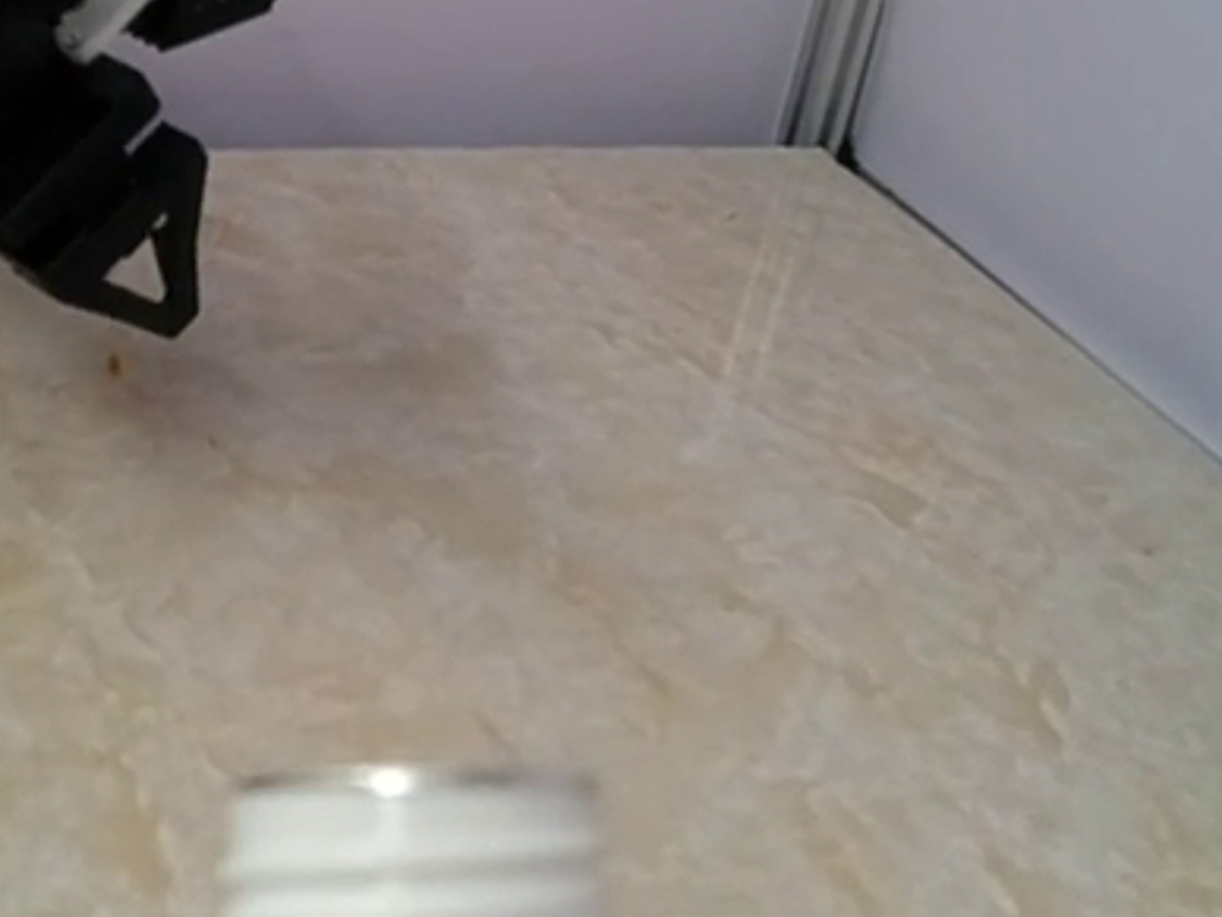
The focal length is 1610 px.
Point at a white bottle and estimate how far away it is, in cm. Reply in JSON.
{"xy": [401, 899], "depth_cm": 8.3}
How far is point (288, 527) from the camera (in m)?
0.544
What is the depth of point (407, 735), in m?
0.462
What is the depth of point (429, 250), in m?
0.749
